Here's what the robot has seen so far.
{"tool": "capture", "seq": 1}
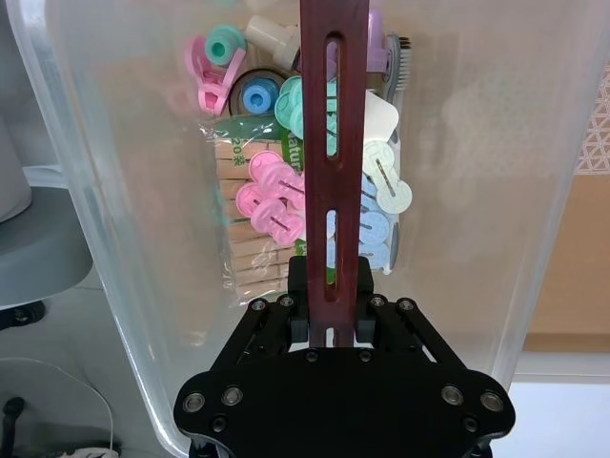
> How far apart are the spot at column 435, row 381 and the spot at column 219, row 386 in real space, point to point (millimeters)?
66
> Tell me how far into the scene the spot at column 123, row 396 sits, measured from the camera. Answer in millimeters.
1327
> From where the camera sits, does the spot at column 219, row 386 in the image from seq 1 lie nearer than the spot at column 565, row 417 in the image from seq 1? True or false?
True.
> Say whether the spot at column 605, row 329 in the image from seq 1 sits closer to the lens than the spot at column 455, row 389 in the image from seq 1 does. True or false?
False.
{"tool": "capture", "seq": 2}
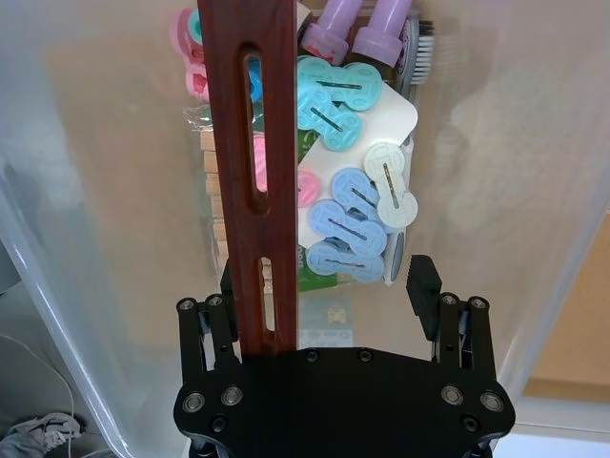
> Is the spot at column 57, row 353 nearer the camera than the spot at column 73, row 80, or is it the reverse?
spot at column 73, row 80
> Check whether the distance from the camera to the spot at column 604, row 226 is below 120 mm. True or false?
False.
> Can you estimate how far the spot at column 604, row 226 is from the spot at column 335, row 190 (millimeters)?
212
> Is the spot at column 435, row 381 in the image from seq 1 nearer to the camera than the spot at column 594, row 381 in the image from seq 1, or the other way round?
spot at column 435, row 381 in the image from seq 1
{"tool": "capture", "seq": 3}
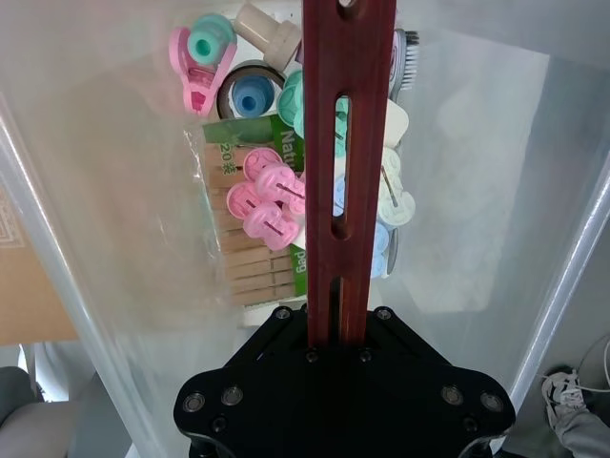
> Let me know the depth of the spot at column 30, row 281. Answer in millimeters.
417
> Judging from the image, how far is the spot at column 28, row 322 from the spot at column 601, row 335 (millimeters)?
1592
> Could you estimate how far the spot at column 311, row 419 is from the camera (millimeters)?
103
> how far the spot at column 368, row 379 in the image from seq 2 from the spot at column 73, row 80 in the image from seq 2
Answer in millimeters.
272
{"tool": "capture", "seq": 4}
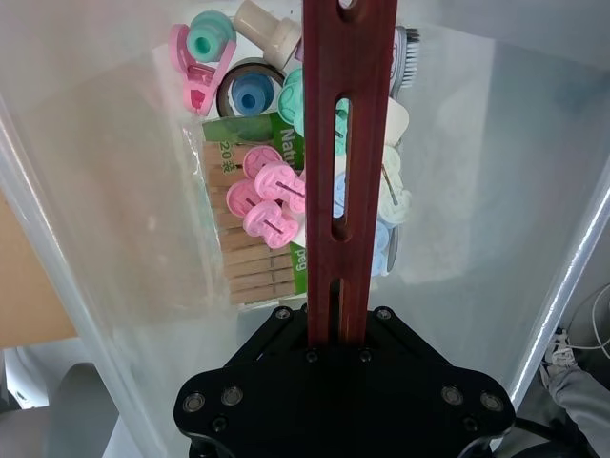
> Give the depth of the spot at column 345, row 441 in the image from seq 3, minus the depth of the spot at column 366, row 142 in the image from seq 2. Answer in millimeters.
-128
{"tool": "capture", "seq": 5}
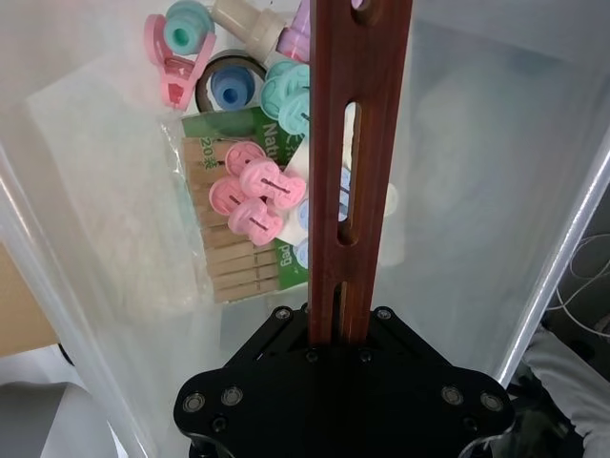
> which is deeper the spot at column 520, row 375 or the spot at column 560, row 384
spot at column 520, row 375
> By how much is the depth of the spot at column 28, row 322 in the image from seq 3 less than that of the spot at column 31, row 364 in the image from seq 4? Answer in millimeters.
149
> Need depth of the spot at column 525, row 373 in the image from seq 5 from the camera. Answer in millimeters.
1483
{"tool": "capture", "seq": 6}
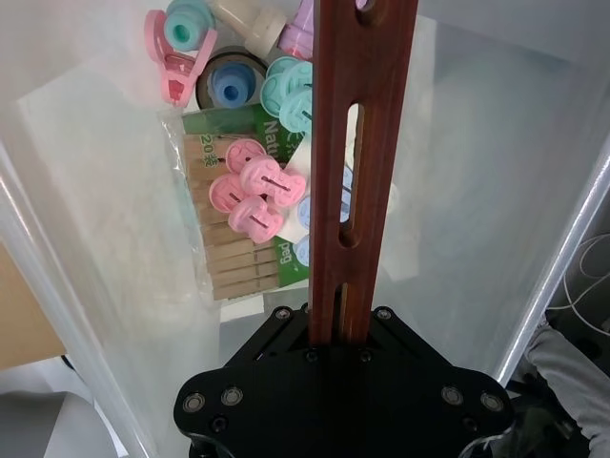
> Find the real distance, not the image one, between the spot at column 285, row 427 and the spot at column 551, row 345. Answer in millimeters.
1461
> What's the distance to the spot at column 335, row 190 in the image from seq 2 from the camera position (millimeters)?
235
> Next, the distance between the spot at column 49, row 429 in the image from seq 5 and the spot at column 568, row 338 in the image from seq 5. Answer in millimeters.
1602
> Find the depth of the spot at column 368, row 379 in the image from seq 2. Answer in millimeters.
115
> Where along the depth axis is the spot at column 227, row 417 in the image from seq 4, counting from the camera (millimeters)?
104
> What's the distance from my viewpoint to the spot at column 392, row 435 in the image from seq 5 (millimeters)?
99
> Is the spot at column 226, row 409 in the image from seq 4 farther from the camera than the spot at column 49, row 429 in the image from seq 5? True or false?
False.
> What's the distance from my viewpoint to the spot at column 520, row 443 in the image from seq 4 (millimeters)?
1478
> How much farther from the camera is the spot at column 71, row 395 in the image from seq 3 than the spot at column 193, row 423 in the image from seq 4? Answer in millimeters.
527
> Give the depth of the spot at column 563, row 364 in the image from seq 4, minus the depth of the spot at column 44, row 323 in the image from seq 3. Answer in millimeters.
862
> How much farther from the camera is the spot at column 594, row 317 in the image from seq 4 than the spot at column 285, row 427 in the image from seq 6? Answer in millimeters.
1183
